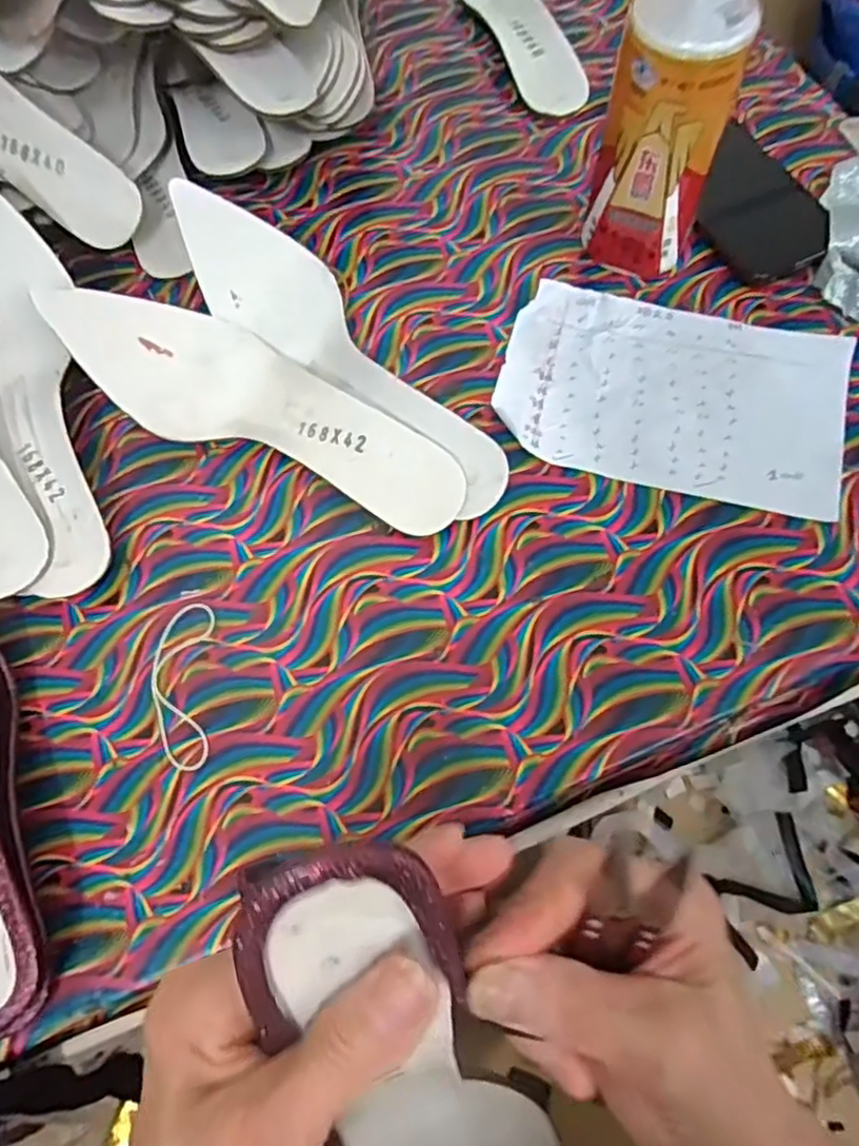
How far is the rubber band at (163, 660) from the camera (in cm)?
37.0
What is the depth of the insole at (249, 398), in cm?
39.9
